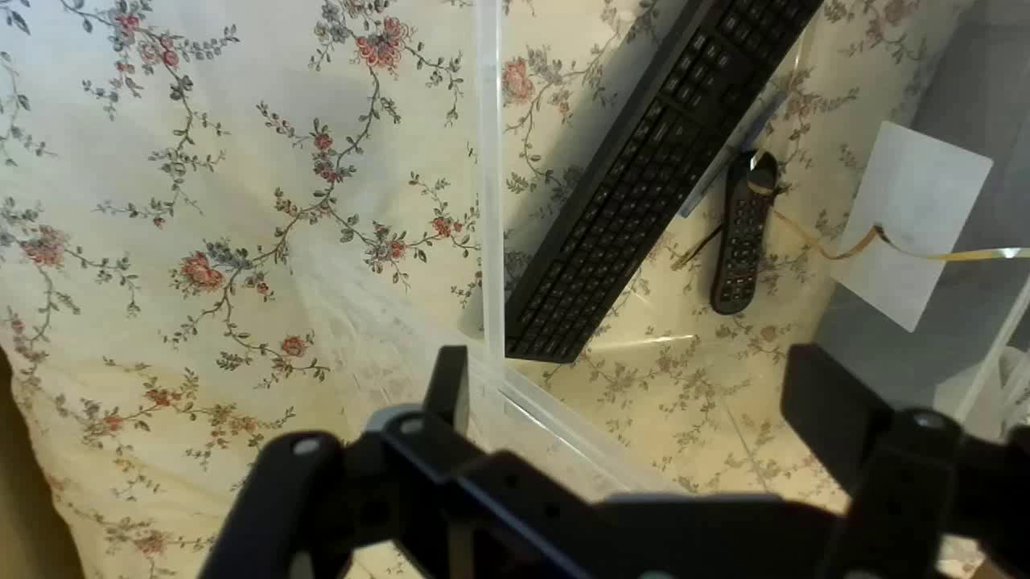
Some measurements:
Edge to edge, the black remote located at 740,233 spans 0.050 meters.
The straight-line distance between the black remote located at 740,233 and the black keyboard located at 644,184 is 0.130 meters.
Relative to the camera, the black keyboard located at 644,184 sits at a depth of 0.576 meters.
